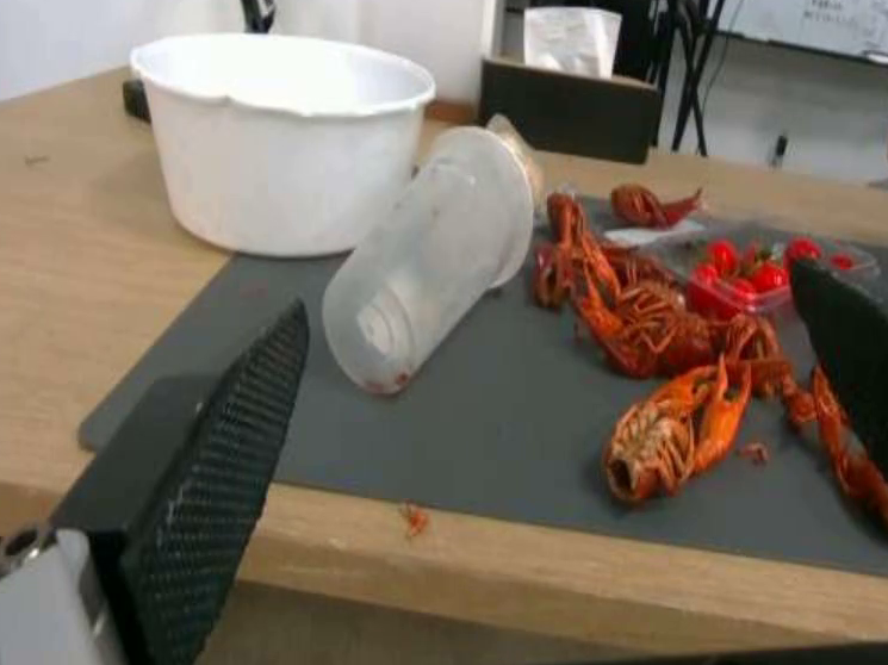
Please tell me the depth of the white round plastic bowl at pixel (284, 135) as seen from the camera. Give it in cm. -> 37.6cm
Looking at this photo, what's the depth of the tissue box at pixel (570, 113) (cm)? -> 74.3cm
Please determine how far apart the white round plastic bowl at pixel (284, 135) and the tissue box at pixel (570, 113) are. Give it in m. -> 0.442m
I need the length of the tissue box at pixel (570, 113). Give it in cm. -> 23.4cm
